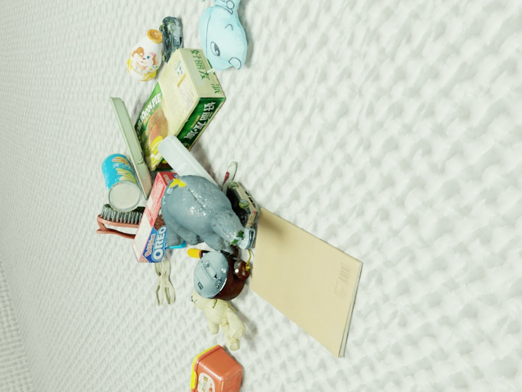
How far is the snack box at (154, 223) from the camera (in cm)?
105.5
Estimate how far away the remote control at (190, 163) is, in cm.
92.9
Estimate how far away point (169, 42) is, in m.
0.945
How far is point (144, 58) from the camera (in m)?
0.991
